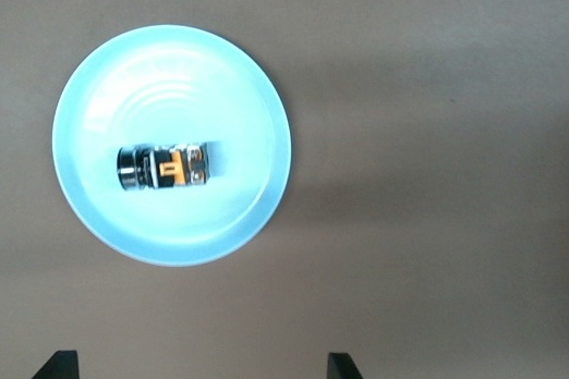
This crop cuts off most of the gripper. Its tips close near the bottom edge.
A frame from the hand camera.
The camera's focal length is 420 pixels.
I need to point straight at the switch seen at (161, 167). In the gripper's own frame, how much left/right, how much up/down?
0.039 m to the left, then 0.085 m up
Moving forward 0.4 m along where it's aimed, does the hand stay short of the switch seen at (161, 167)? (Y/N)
N
